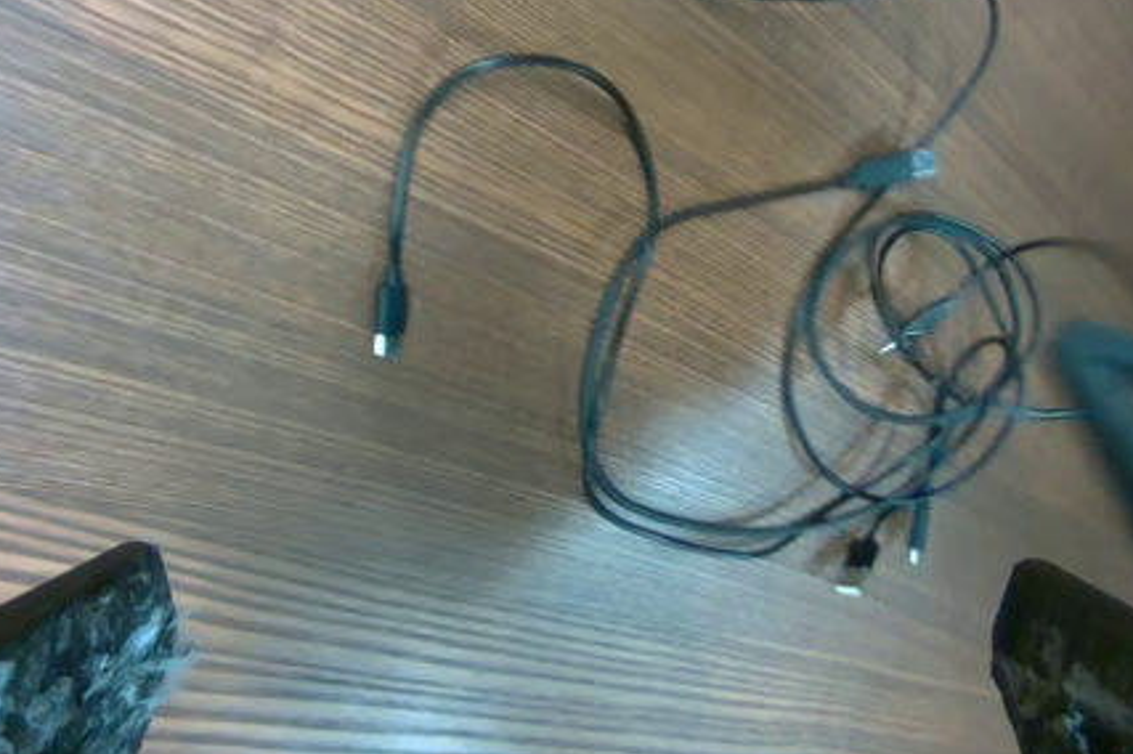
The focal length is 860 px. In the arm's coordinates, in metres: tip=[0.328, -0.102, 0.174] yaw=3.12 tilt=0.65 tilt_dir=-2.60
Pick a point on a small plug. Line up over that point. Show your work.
Small plug: pixel (391, 290)
Spot straight below the gripper: (243, 335)
Offset right in the image ≈ 0.044 m
Offset up in the image ≈ 0.011 m
Image right, in the arm's axes = (cos(yaw), sin(yaw)) = (cos(3.12), sin(3.12)) = (-1.000, 0.022)
Image up, in the arm's axes = (-sin(yaw), cos(yaw)) = (-0.022, -1.000)
Move = offset right · image right + offset up · image up = 0.044 · (-1.000, 0.022) + 0.011 · (-0.022, -1.000) = (-0.044, -0.010) m
Goal = tip + move = (0.328, -0.102) + (-0.044, -0.010) = (0.284, -0.112) m
Length of the move = √((-0.044)² + (-0.010)²) = 0.045 m
Lined up already (within 0.02 m)? 0.045 ≥ 0.02, so no
